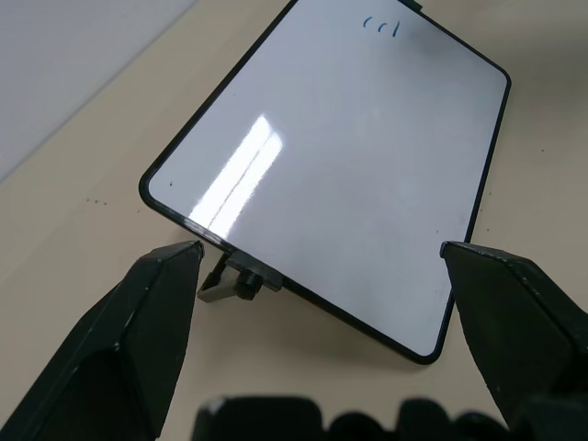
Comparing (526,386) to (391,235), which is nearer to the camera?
(526,386)

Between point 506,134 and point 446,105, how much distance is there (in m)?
0.056

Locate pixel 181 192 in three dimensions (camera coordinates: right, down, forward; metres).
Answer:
(-0.056, -0.015, 0.180)

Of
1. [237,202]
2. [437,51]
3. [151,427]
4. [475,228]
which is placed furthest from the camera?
[437,51]

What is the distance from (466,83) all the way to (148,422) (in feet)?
1.002

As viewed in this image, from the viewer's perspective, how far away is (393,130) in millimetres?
240

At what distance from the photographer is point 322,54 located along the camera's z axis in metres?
0.240

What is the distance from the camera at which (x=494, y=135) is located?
273 mm

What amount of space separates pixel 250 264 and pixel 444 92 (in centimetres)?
20.0

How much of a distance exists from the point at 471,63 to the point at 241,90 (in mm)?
200

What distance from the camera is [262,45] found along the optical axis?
0.225 metres

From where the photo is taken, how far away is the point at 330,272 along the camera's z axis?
19.3 centimetres

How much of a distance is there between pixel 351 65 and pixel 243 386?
219 millimetres

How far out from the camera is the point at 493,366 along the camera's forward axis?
7.8 cm

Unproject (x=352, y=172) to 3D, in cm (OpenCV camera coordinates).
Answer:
(3.4, -3.0, 21.8)

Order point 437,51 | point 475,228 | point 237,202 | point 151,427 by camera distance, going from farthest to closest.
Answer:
point 437,51 > point 475,228 > point 237,202 > point 151,427

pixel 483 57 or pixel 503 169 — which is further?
pixel 483 57

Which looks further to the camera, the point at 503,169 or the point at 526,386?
the point at 503,169

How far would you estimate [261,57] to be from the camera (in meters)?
0.222

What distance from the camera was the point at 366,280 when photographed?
0.653ft

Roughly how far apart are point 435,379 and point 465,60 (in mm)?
244

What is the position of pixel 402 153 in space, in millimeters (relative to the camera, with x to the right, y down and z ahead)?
(70, -45, 236)

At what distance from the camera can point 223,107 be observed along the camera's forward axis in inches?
7.94
